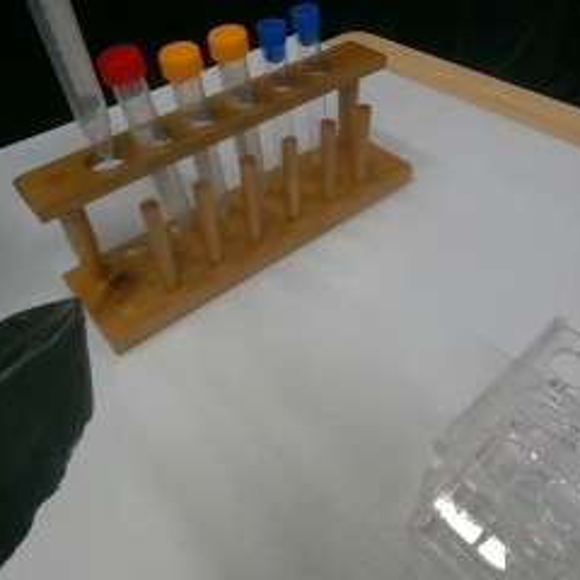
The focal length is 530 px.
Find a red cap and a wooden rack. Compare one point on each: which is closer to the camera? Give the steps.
Red cap: at (119, 61), depth ≈ 24.6 cm
Wooden rack: at (141, 283), depth ≈ 30.7 cm
Compare the depths: 24.6 < 30.7
Closer to the camera: red cap
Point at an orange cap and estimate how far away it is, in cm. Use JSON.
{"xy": [225, 39], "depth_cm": 27.4}
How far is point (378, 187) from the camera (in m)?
0.363
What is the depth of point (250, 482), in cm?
23.7
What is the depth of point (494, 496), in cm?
15.9
